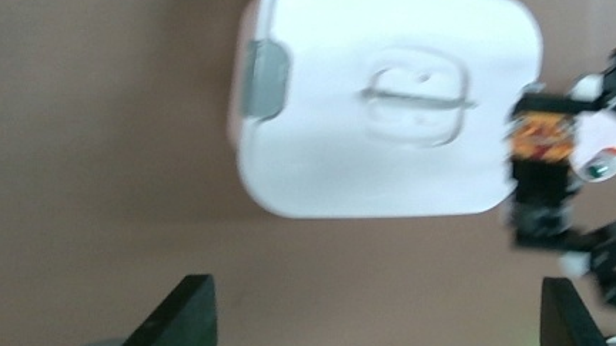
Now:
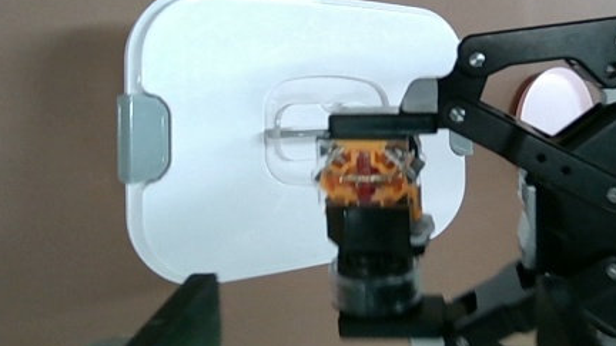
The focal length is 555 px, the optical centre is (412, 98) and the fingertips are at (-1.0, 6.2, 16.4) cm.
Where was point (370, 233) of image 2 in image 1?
[539, 179]
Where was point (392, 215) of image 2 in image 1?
[555, 169]
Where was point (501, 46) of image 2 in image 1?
out of view
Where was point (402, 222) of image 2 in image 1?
[561, 175]
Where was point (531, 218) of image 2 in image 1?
out of view
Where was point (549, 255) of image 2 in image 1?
out of view
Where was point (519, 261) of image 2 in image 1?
out of view
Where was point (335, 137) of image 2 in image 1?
[526, 109]
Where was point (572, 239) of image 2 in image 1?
out of view
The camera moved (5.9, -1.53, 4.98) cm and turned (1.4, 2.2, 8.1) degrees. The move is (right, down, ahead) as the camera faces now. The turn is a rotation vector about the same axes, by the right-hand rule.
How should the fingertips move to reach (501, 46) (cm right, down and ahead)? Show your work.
Match in image 1: out of view, so can't triangulate
Estimated depth ≈ 17.0 cm
Right of the camera = (x - centre x) × depth / focal length = (501 - 412) × 17.0 / 555 = 2.7 cm
Down from the camera = (y - centre y) × depth / focal length = (46 - 98) × 17.0 / 555 = -1.6 cm
From the fingertips = (right, down, depth) - fingertips = (2.7, -1.6, 17.0) - (-1.0, 6.2, 16.4) = (3.7, -7.8, 0.6) cm
Between the fingers? no
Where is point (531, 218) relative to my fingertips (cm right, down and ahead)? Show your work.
Match in image 1: out of view, so can't triangulate
Estimated depth ≈ 16.9 cm
Right of the camera = (x - centre x) × depth / focal length = (531 - 412) × 16.9 / 555 = 3.6 cm
Down from the camera = (y - centre y) × depth / focal length = (218 - 98) × 16.9 / 555 = 3.7 cm
From the fingertips = (right, down, depth) - fingertips = (3.6, 3.7, 16.9) - (-1.0, 6.2, 16.4) = (4.6, -2.5, 0.5) cm
Between the fingers? no
